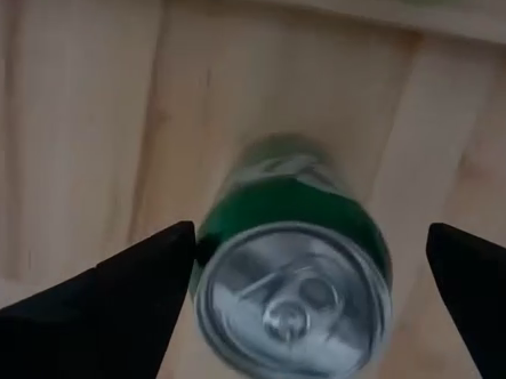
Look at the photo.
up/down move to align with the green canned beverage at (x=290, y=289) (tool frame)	down 0.8 centimetres
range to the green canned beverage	10.1 centimetres
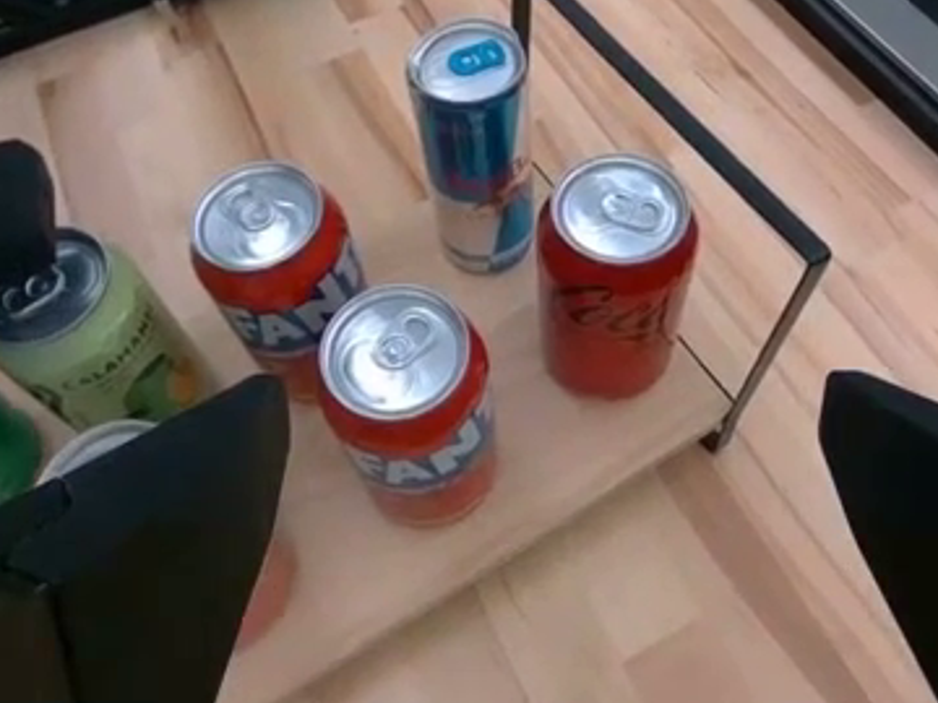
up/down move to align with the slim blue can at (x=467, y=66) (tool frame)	up 0.4 centimetres
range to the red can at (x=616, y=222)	33.3 centimetres
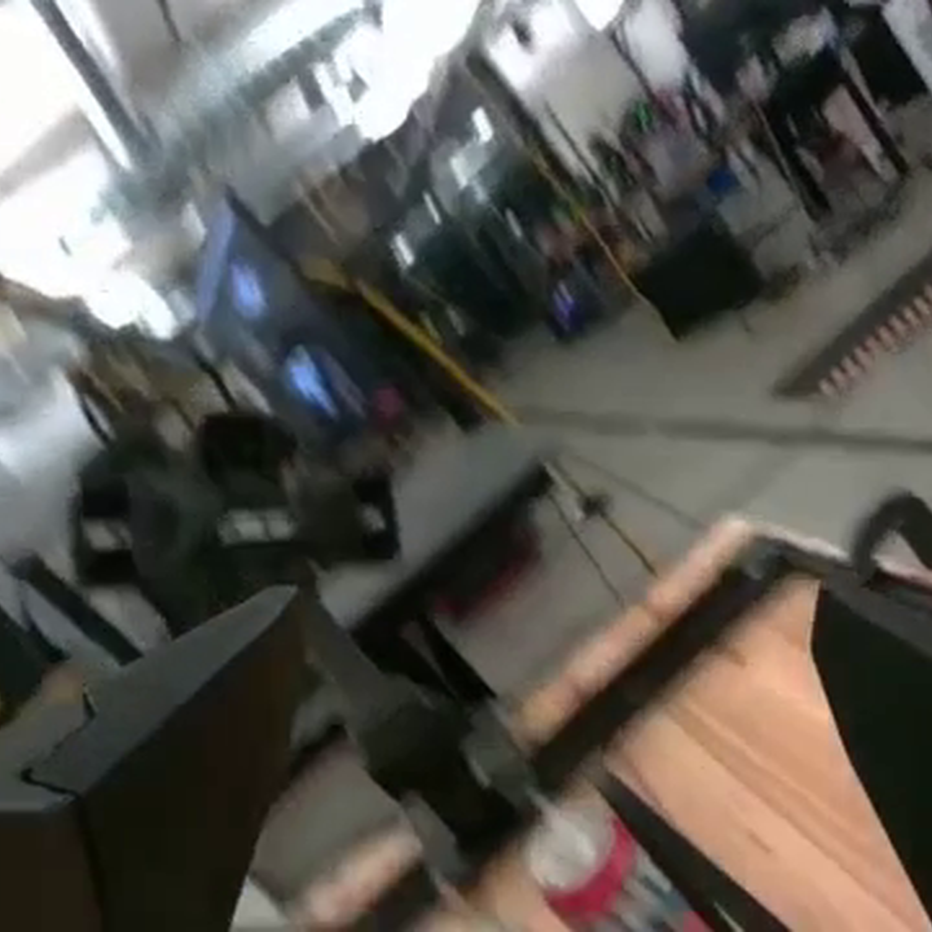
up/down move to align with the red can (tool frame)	down 31.3 centimetres
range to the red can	44.6 centimetres
